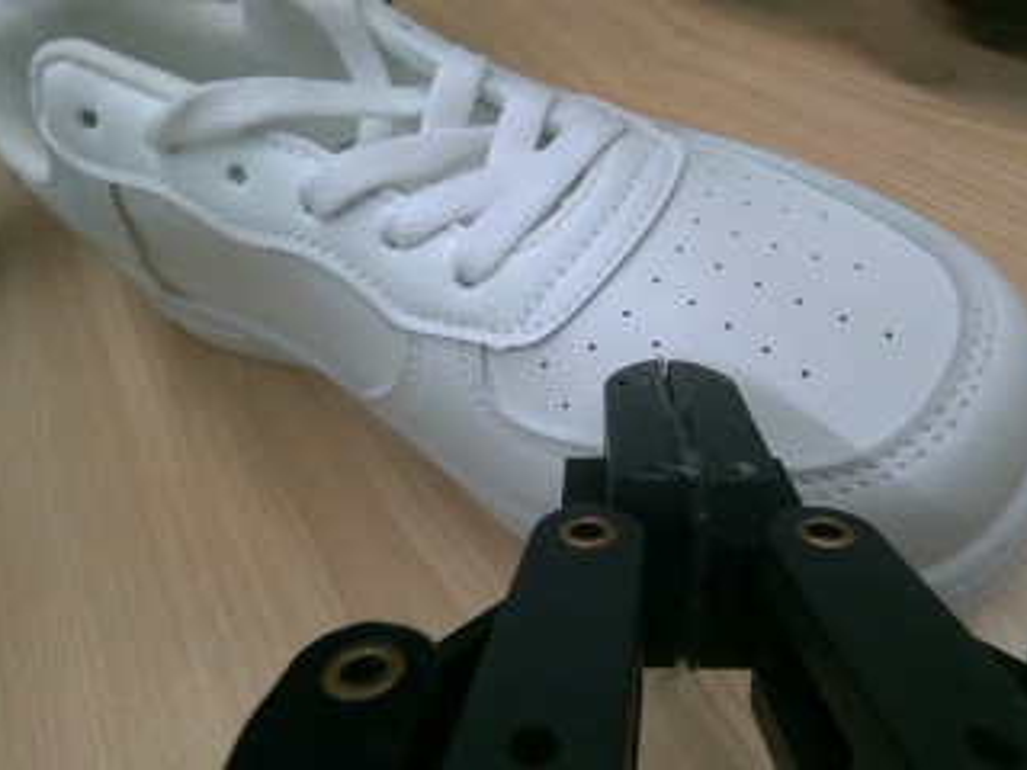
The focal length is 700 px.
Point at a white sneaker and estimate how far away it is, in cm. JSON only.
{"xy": [409, 222], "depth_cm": 13.3}
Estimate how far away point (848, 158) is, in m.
0.208
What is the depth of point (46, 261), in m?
0.298
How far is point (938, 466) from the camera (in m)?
0.097
